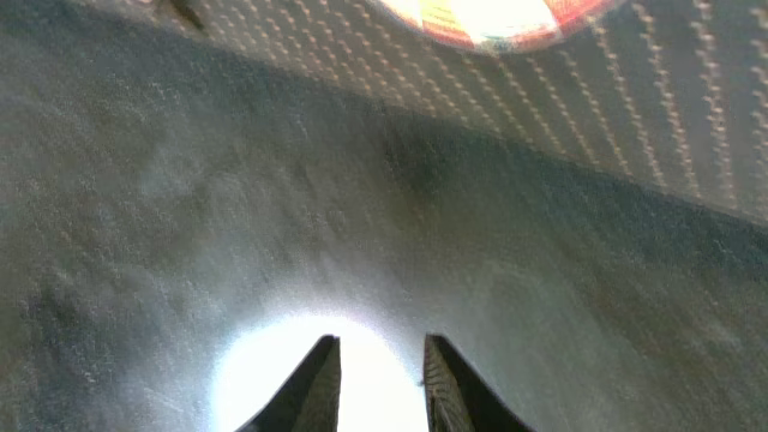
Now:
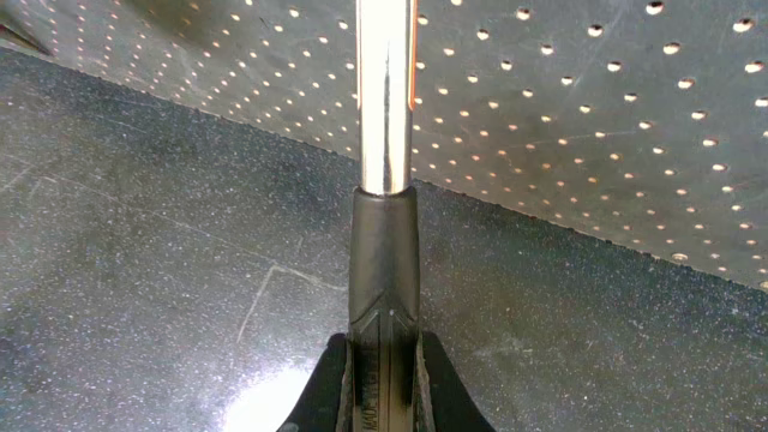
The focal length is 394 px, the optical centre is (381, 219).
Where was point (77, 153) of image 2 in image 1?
[240, 147]
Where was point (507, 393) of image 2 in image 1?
[719, 375]
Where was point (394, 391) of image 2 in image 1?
moved
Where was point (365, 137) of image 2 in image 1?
moved
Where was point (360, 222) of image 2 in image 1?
moved
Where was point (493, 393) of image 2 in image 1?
[707, 375]
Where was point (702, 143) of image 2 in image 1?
out of view
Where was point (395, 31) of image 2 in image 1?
moved
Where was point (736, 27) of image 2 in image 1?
out of view
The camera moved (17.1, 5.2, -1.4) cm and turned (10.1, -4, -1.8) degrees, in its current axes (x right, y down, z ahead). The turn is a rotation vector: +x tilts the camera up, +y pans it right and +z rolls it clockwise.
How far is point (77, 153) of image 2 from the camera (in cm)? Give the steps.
Same point in image 1: (240, 147)
Lens distortion: small
Without the rotation = (240, 147) rotated by (-10.1, 4, 1.8) degrees = (274, 214)
Parallax in x = 274 − 77 = 197 px
Pixels from centre = 274 − 381 = -107 px
Depth = (focal length × move right − pixels from centre × move ahead) / parallax = (394 × 17.1 − (-107) × (-1.4)) / 197 = (6737.4 − 149.8) / 197 = 6587.6 / 197 = 33.4 cm
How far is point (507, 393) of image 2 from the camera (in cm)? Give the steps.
Same point in image 1: (719, 375)
Lens distortion: small
Without the rotation = (719, 375) rotated by (-10.1, 4, 1.8) degrees = (801, 491)
Parallax in x = 801 − 507 = 294 px
Pixels from centre = 801 − 381 = 420 px
Depth = (focal length × move right − pixels from centre × move ahead) / parallax = (394 × 17.1 − 420 × (-1.4)) / 294 = (6737.4 − (-588)) / 294 = 7325.4 / 294 = 24.9 cm
